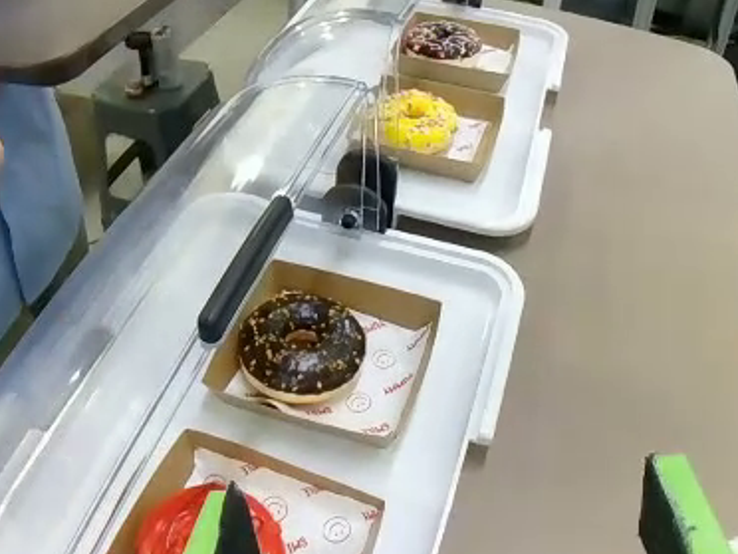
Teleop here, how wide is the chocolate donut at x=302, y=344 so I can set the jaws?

3.6 inches

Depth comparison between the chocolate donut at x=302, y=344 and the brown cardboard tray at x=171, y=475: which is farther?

the chocolate donut

